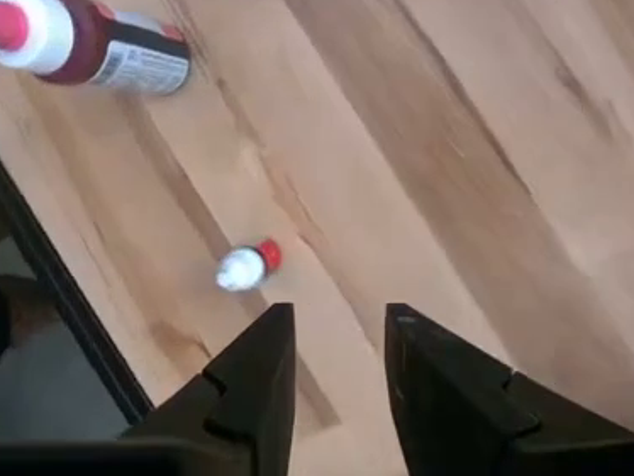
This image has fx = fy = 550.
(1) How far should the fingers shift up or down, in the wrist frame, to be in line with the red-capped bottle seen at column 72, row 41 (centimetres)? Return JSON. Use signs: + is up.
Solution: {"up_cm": 5.1}
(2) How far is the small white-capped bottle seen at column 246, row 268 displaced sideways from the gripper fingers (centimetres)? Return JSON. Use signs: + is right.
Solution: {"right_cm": -3.0}
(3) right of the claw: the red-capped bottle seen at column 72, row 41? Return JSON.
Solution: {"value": false}
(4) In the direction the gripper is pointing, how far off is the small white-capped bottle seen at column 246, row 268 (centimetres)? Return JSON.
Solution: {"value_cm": 12.0}
